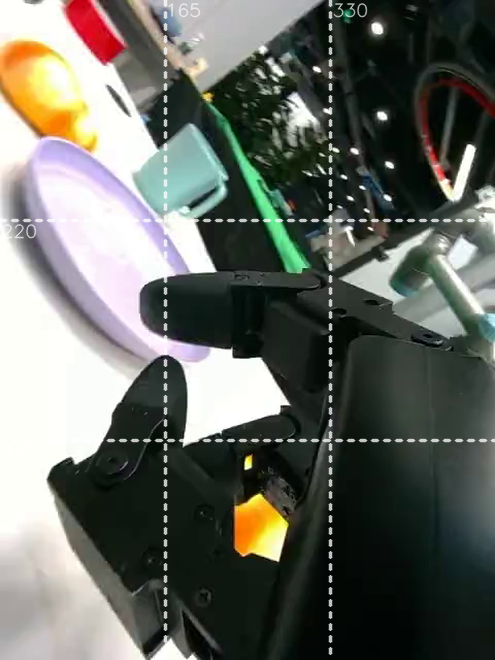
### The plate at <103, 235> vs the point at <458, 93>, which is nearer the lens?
The plate at <103, 235> is closer.

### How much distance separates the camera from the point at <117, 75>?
I'd say 0.727 m.

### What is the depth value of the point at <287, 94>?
Around 4.158 m.

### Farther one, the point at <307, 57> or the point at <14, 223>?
The point at <307, 57>, I'd say.

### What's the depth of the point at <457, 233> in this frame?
Maybe 1.458 m.

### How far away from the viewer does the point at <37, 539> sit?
Looks like 0.145 m.

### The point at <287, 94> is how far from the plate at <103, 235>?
I get 4.528 m.

